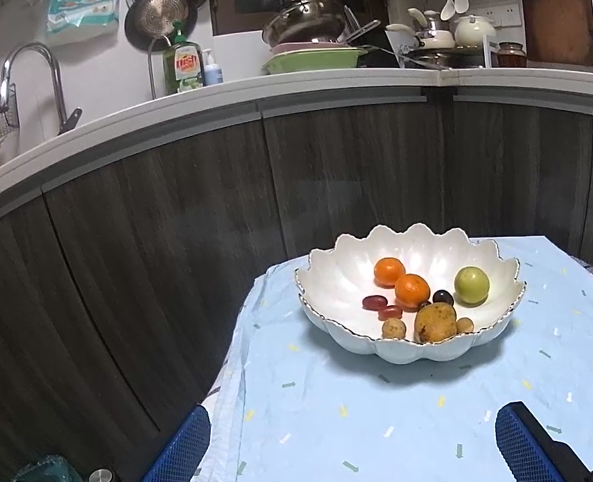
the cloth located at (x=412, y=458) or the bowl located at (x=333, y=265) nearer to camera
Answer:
the cloth
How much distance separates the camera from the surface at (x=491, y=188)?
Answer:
about 689 millimeters
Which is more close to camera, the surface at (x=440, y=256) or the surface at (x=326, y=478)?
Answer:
the surface at (x=326, y=478)
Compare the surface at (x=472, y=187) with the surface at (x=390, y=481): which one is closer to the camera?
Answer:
the surface at (x=390, y=481)
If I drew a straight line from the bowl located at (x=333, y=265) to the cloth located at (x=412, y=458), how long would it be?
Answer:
about 301 millimeters
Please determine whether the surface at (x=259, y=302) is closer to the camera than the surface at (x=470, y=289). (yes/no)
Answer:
no
